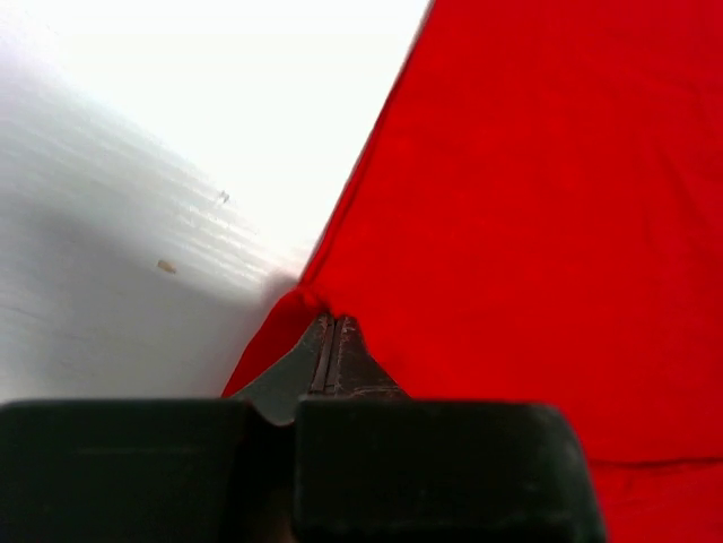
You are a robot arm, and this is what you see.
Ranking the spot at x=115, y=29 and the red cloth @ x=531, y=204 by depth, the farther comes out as the red cloth @ x=531, y=204.
